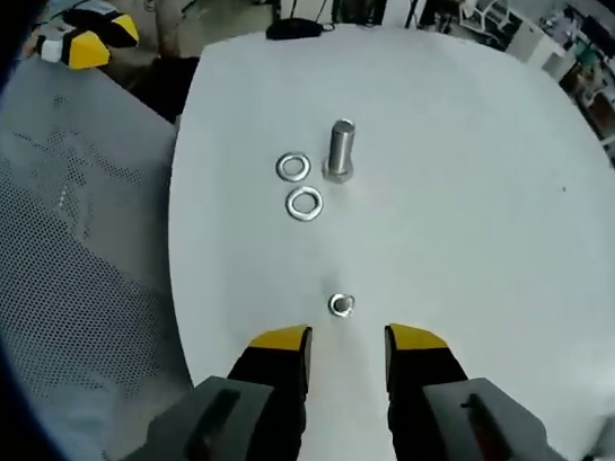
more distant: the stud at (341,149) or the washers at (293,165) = The washers.
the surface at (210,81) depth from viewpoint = 33 centimetres.
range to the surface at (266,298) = 21 centimetres.
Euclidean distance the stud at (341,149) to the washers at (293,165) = 7 centimetres.
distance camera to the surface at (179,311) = 21 centimetres.
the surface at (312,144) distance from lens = 27 centimetres.
